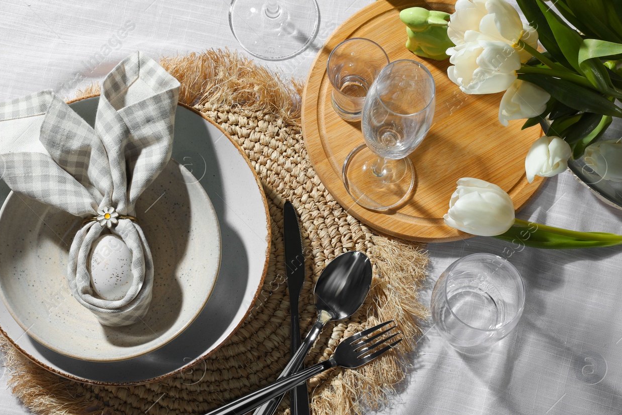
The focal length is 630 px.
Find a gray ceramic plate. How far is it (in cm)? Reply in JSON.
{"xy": [230, 281], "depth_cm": 54.2}
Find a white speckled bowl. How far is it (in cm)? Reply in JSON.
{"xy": [48, 258], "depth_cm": 52.8}
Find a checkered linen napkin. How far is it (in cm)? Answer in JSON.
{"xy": [91, 165], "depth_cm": 49.4}
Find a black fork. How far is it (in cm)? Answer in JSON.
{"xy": [341, 357], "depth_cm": 55.9}
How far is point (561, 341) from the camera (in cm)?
58.3
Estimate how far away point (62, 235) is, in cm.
53.1
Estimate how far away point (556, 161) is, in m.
0.44
